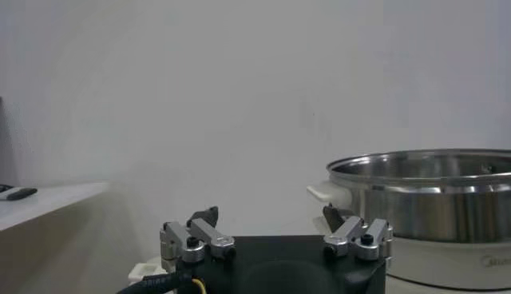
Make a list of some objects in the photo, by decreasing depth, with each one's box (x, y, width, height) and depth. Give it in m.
white plastic part: [129, 263, 38, 20]; 0.418 m
white plastic part: [307, 181, 45, 28]; 0.366 m
white plastic part: [389, 237, 122, 54]; 0.285 m
stainless steel pot: [307, 149, 204, 94]; 0.279 m

